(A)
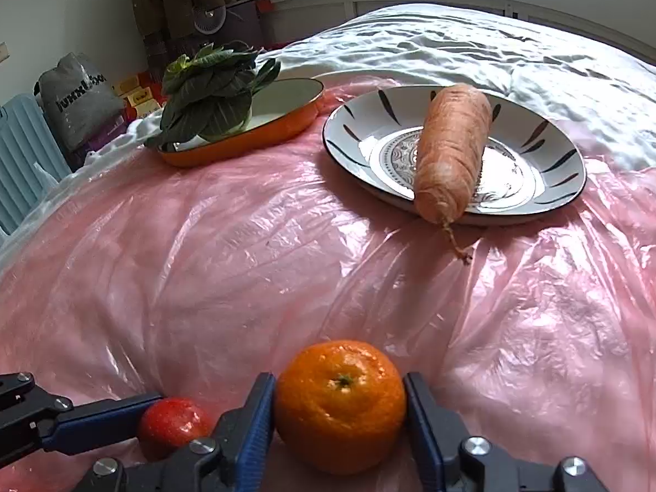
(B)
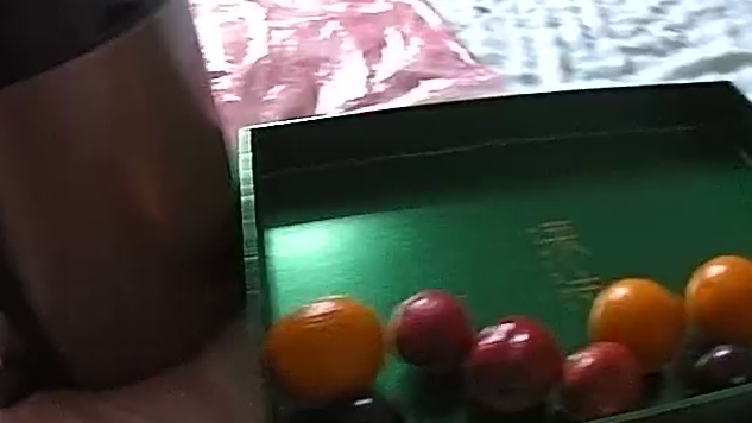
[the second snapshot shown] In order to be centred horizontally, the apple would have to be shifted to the left.
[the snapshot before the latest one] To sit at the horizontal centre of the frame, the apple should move right.
